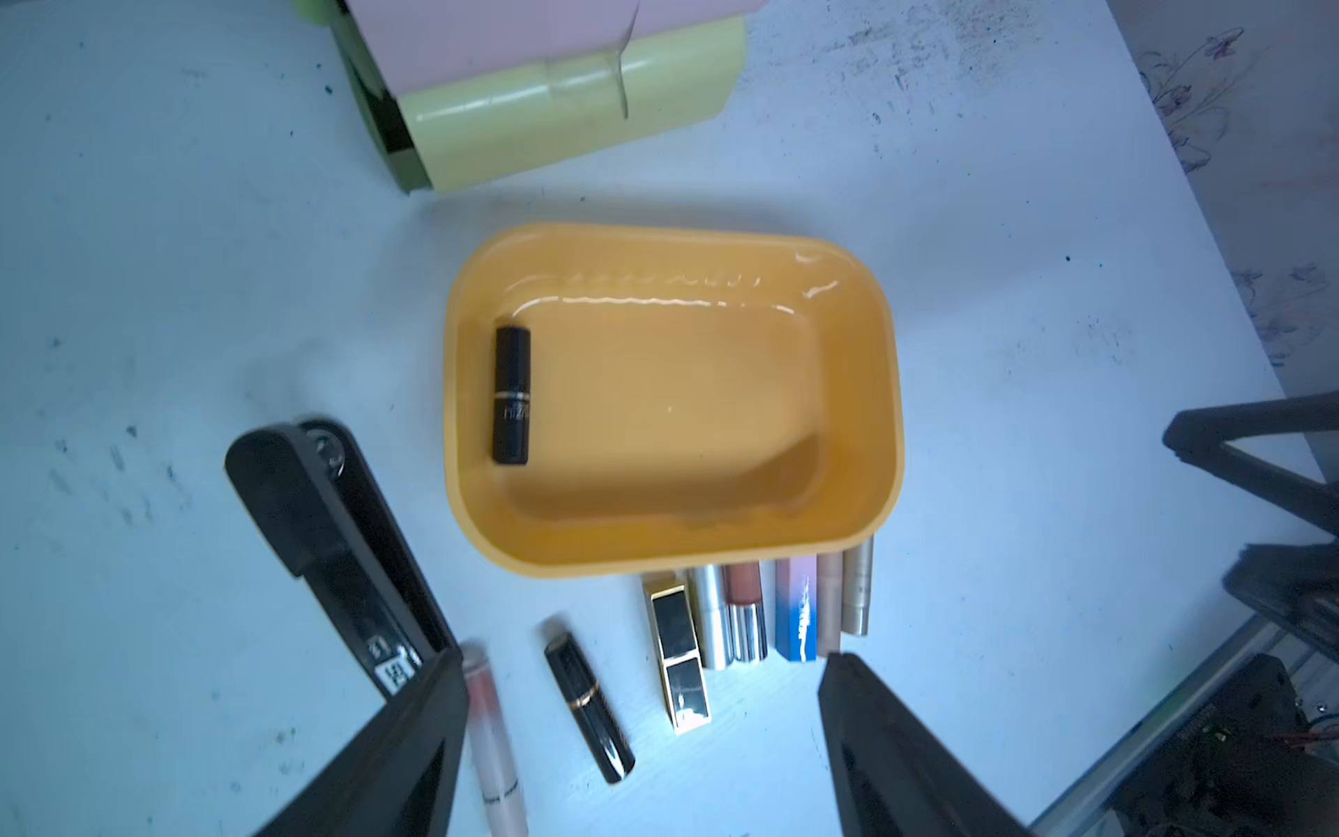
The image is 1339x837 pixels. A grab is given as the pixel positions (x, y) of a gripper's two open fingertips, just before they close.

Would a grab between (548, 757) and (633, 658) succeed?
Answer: Yes

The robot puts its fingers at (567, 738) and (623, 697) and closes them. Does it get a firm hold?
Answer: Yes

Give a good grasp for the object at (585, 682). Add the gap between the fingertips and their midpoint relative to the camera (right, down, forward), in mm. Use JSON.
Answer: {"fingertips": [[557, 724], [619, 681]], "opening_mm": 41, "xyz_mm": [-42, 159, 276]}

